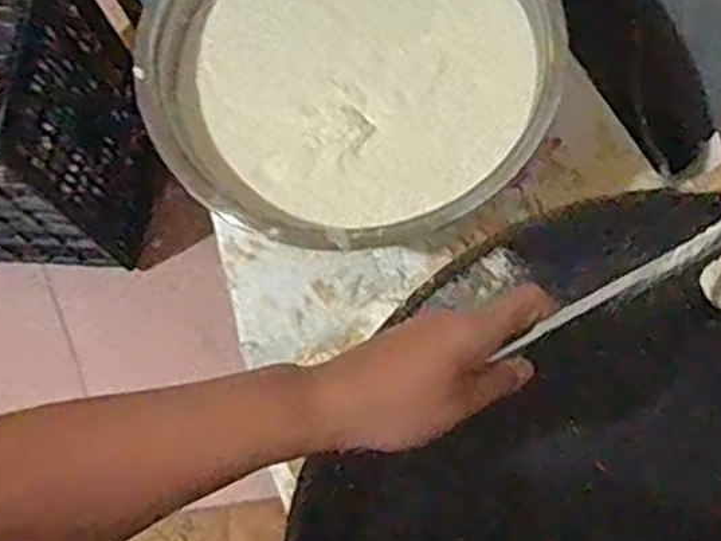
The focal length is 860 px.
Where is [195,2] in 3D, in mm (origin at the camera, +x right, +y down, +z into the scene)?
(-166, -280, 942)

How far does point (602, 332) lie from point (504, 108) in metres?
0.34

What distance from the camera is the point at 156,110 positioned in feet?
2.93

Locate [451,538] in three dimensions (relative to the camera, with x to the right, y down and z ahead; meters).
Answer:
(0.066, 0.187, 0.593)

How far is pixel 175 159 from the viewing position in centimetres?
87.5

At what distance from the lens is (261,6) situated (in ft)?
3.08

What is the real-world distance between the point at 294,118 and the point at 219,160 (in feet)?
0.28

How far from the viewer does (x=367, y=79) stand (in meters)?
0.89

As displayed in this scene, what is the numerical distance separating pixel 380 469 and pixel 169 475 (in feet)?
0.70

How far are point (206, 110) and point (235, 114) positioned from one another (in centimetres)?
2.9

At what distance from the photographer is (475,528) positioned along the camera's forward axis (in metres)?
0.59

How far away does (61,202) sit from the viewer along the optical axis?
150.0 cm

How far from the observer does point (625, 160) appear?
91.2 centimetres

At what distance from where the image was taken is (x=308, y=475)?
0.60 meters

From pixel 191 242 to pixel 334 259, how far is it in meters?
0.72

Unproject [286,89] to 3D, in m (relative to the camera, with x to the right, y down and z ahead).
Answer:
(-0.070, -0.183, 0.900)

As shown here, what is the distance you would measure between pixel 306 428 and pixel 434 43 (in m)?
0.57

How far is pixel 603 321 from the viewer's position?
0.58m
